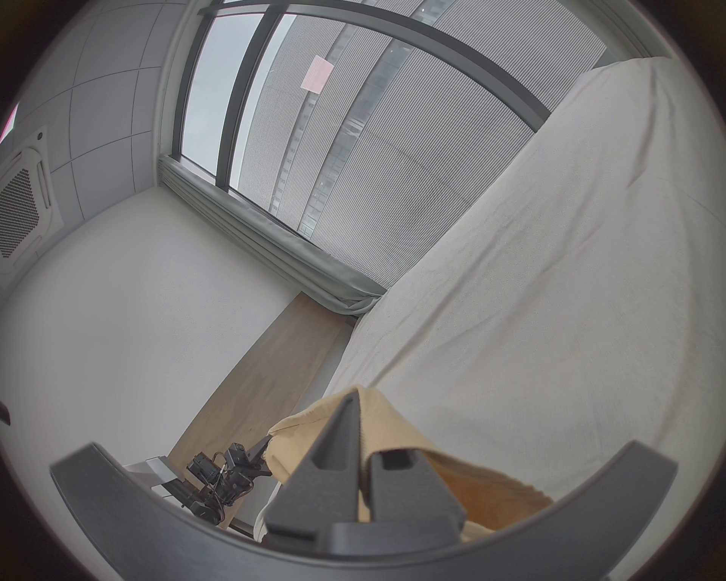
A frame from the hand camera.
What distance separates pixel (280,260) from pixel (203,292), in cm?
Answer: 56.1 cm
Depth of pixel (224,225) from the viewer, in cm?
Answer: 126.6 cm
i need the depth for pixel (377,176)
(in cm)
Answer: 97.5 cm
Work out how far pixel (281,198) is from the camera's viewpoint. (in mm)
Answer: 1226 mm
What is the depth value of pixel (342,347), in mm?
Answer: 1262 mm
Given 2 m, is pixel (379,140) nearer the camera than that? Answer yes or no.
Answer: yes
